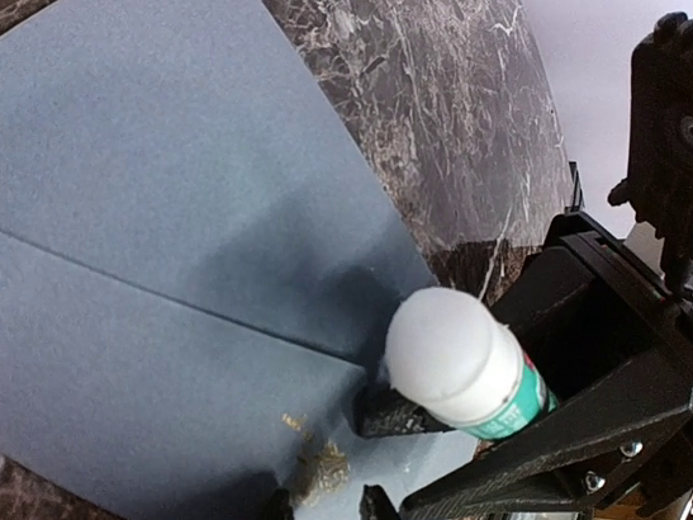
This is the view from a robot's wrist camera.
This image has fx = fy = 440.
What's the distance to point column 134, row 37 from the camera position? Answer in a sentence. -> The distance between the lens and point column 134, row 37 is 72 mm.
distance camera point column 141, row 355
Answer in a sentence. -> Point column 141, row 355 lies at roughly 70 mm from the camera.
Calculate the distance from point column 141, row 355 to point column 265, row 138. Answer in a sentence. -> The estimated distance from point column 265, row 138 to point column 141, row 355 is 57 mm.
